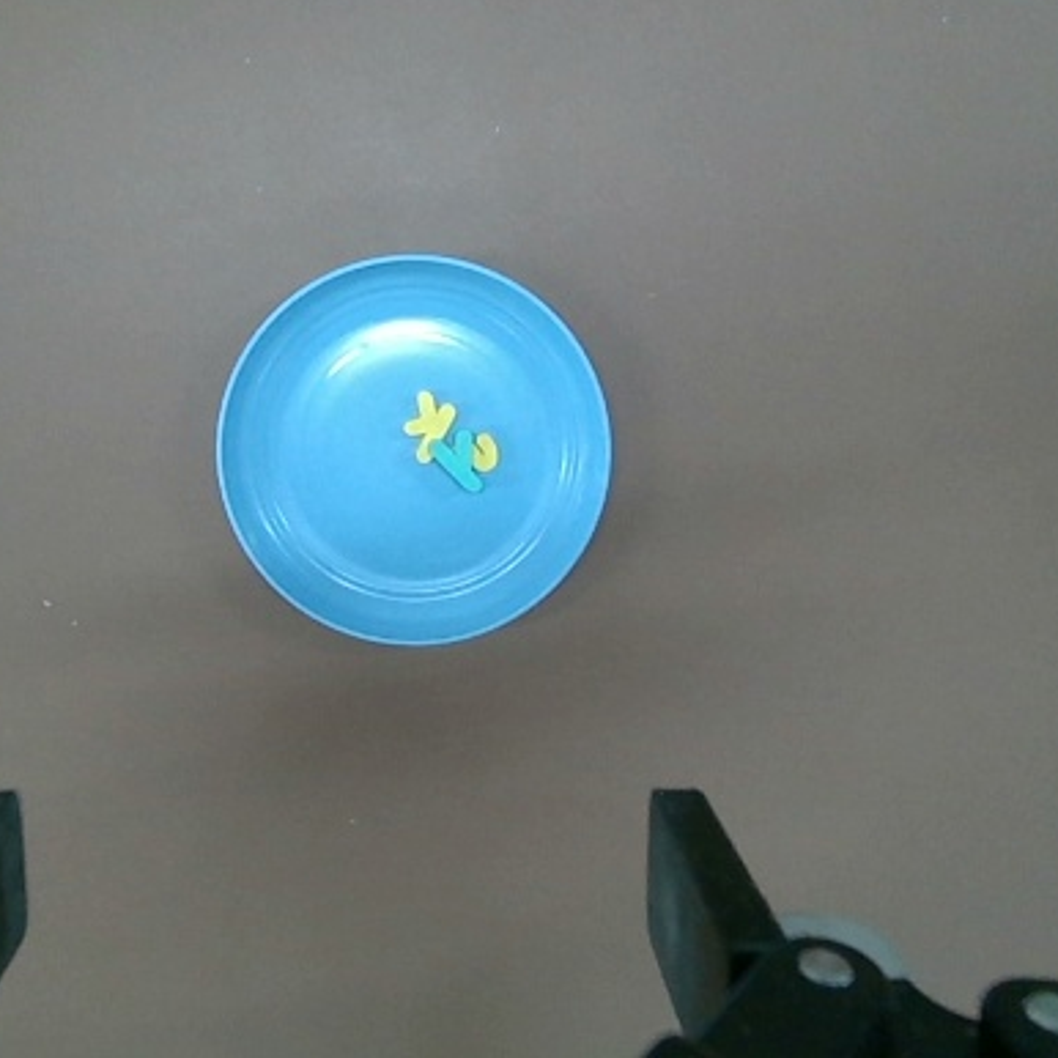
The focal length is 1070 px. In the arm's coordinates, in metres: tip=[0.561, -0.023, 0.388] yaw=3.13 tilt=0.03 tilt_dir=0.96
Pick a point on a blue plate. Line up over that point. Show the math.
Blue plate: at (346, 486)
Spot straight below the gripper: (398, 449)
Error right in the image ≈ -0.027 m
Error up in the image ≈ -0.019 m
Image right, in the arm's axes = (cos(yaw), sin(yaw)) = (cos(3.13), sin(3.13)) = (-1.000, 0.012)
Image up, in the arm's axes = (-sin(yaw), cos(yaw)) = (-0.012, -1.000)
Move = error right × image right + error up × image up = -0.027 × (-1.000, 0.012) + (-0.019) × (-0.012, -1.000) = (0.027, 0.019) m
Goal = tip + move = (0.561, -0.023) + (0.027, 0.019) = (0.588, -0.004) m
Length of the move = √(0.027² + 0.019²) = 0.033 m
Lined up before the move (within 0.02 m)? 0.033 ≥ 0.02, so no
